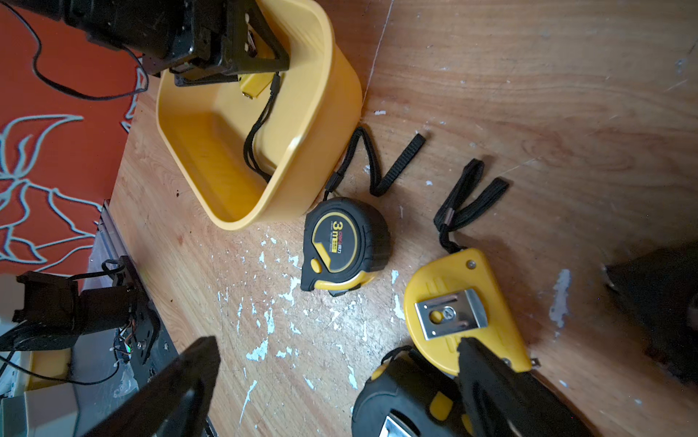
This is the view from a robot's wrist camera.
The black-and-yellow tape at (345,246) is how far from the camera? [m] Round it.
Depth: 0.16 m.
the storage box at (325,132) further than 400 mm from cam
Nope
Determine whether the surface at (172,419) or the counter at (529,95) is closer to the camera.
The surface at (172,419), it seems.
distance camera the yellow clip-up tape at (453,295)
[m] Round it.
About 0.13 m.
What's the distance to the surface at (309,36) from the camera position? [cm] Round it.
I'd say 22 cm.
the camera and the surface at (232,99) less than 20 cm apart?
Nope
